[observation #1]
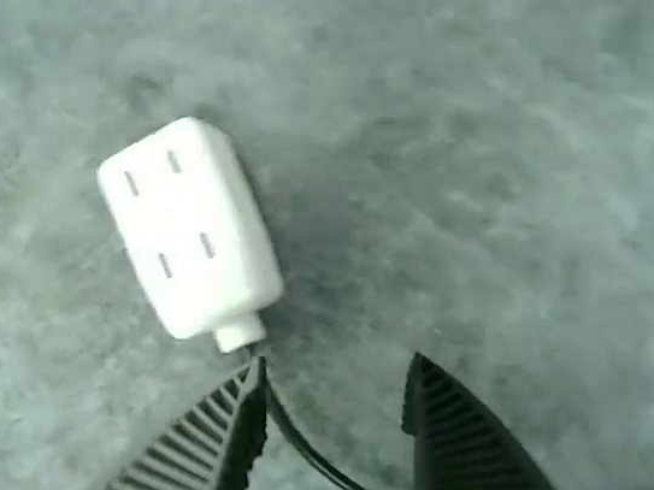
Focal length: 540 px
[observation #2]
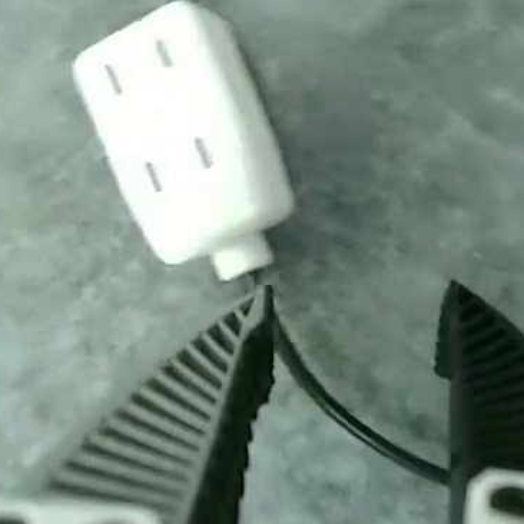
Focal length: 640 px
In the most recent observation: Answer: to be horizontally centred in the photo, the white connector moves right.
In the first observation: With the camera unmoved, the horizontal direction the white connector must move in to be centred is right.
